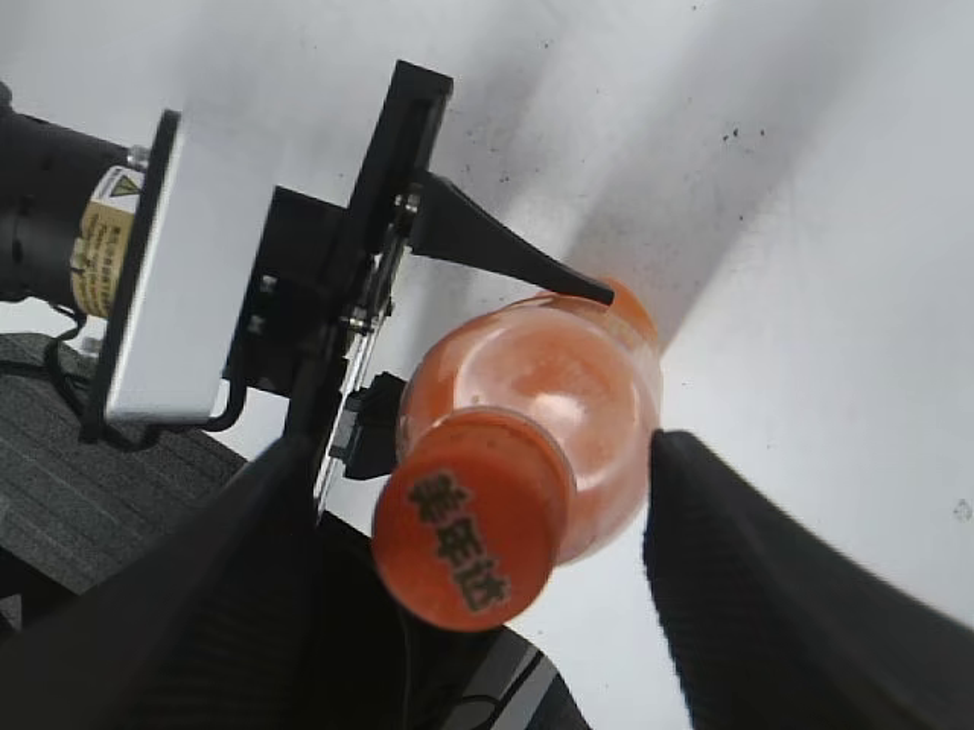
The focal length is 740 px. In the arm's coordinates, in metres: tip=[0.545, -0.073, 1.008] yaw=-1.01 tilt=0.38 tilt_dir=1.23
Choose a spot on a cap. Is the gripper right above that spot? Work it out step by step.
Cap: pixel (469, 525)
Spot straight below the gripper: (483, 493)
Gap right in the picture ~ 0.000 m
Gap up in the picture ~ -0.002 m
Picture right, in the arm's axes = (cos(yaw), sin(yaw)) = (cos(-1.01), sin(-1.01)) = (0.532, -0.847)
Picture up, in the arm's axes = (-sin(yaw), cos(yaw)) = (0.847, 0.532)
Move = gap right * picture right + gap up * picture up = 0.000 * (0.532, -0.847) + (-0.002) * (0.847, 0.532) = (-0.002, -0.001) m
Goal = tip + move = (0.545, -0.073) + (-0.002, -0.001) = (0.543, -0.074) m
Distance to move = sqrt((-0.002)**2 + (-0.001)**2) = 0.002 m
Lined up (within 0.02 m)? 0.002 < 0.02, so yes
